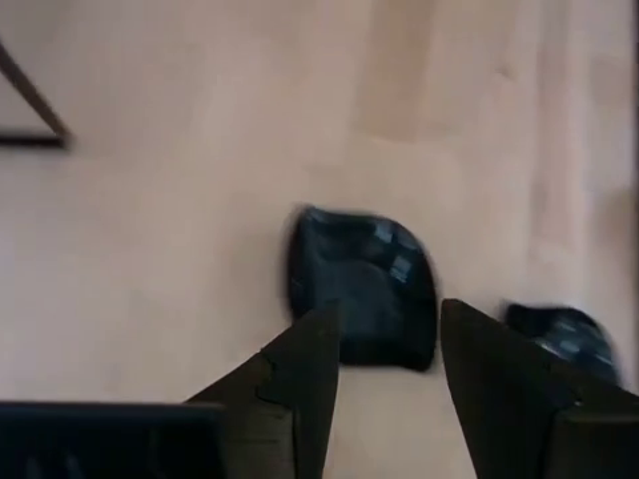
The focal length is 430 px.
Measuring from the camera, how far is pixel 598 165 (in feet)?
1.061

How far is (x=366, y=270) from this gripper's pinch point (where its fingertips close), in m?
0.133

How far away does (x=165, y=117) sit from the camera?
0.270 metres

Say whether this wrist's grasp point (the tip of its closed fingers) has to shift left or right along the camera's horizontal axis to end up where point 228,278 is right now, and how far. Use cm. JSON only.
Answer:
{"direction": "left", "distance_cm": 6.7}

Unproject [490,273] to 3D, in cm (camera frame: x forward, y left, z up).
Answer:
(28.3, -11.4, -2.3)

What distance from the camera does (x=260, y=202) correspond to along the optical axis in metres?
0.267

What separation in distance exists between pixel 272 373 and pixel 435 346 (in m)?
0.036

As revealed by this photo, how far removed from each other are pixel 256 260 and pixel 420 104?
0.532 feet

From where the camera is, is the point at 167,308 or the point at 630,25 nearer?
the point at 167,308

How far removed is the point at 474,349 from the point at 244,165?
219 millimetres

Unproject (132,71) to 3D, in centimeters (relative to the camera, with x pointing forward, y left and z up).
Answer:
(27.4, 11.7, 10.5)

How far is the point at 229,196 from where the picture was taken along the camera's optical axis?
0.867ft

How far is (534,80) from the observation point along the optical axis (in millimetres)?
333

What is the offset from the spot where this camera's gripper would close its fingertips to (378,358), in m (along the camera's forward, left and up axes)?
(0.130, -0.018, -0.046)

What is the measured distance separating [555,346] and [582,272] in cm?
7.5

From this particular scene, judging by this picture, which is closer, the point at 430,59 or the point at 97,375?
the point at 97,375

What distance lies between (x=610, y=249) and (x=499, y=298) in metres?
0.104

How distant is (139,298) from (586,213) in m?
0.309

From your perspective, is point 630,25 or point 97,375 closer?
point 97,375

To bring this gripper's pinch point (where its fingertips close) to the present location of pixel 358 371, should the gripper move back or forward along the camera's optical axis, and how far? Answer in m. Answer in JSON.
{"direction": "forward", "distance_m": 0.142}

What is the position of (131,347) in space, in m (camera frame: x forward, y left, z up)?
(0.233, 0.100, -0.058)

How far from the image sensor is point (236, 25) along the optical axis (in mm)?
296

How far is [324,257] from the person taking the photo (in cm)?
24.1

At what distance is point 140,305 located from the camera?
239 millimetres

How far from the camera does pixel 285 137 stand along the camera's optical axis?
281 millimetres
